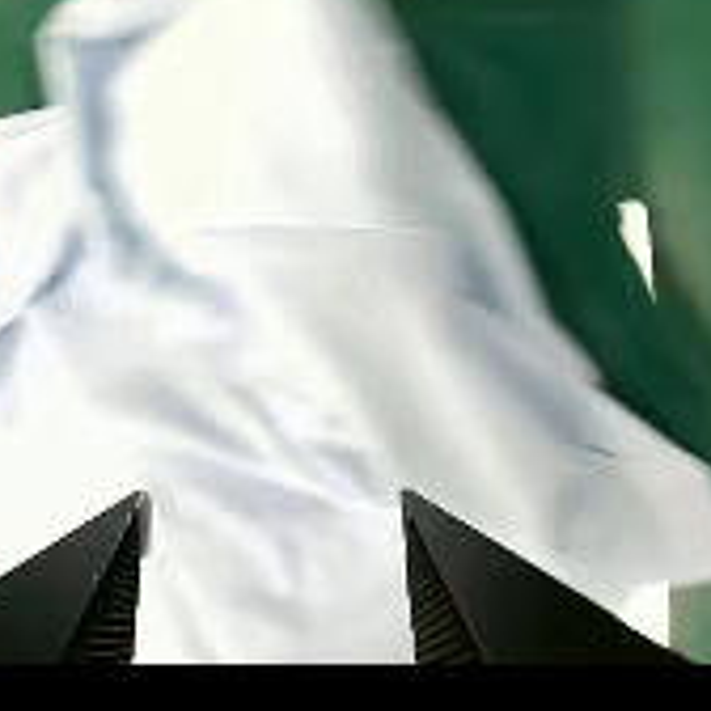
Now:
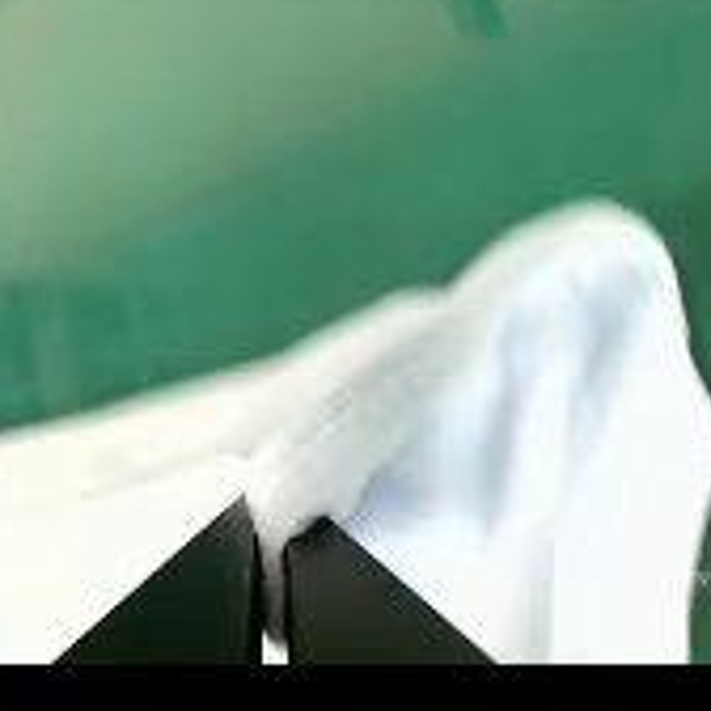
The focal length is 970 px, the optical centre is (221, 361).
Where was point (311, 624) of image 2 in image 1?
on the gripper
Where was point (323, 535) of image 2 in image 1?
on the gripper
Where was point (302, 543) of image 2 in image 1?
on the gripper
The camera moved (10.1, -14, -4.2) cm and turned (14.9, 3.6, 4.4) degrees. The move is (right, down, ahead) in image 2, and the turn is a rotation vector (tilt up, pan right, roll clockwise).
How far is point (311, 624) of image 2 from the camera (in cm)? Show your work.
Match in image 1: it moves with the camera, so can't triangulate
Depth by eye ≈ 11.7 cm
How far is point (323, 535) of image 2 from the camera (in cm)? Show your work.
Match in image 1: it moves with the camera, so can't triangulate
Depth by eye ≈ 14.3 cm
